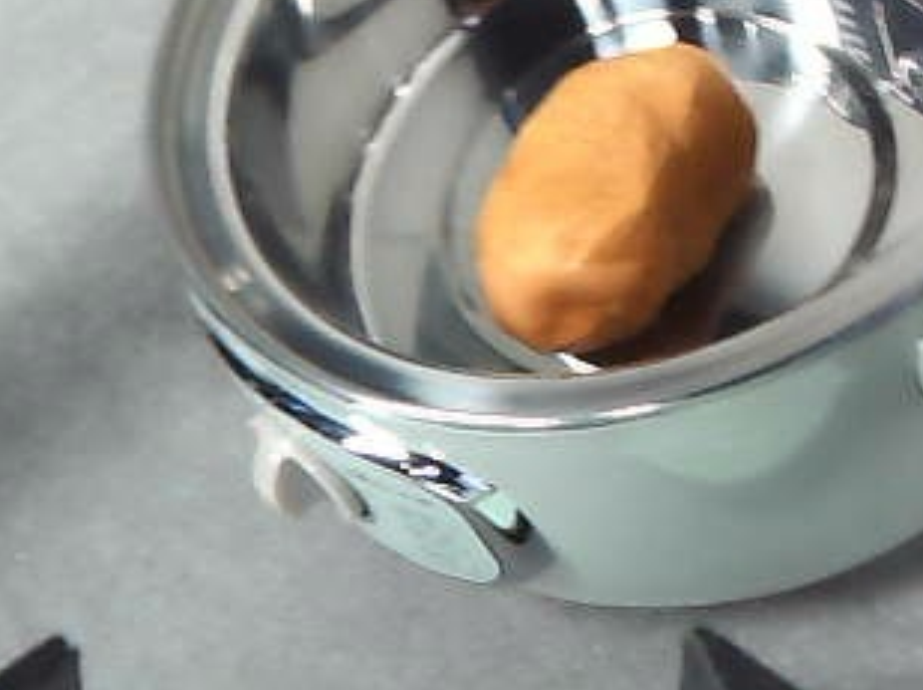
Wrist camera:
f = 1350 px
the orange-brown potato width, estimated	5.9 centimeters
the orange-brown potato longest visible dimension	8.7 centimeters
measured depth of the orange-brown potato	33.8 centimeters
